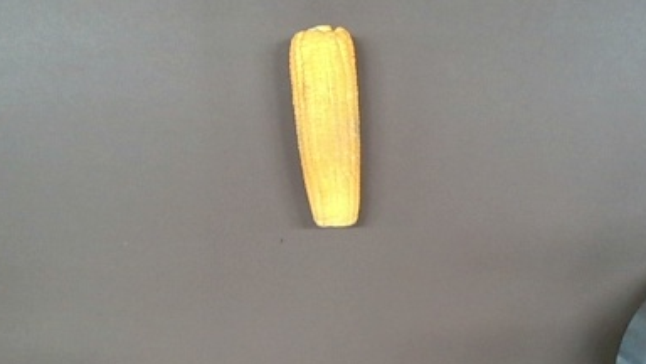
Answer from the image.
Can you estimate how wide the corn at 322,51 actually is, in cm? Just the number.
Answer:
4.8
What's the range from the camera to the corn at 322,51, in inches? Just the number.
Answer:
19.0
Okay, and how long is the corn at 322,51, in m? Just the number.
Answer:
0.152
